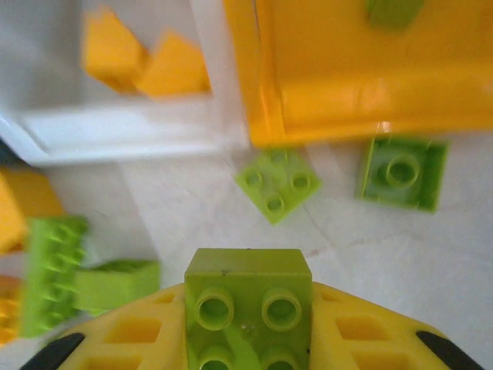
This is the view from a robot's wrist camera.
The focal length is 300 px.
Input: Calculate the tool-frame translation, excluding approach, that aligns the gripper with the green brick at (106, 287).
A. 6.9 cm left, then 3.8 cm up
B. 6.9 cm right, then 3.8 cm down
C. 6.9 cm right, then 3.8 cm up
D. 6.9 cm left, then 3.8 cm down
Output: D
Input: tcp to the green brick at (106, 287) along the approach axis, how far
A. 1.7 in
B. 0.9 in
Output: A
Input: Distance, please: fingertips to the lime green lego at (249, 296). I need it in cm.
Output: 2.0 cm
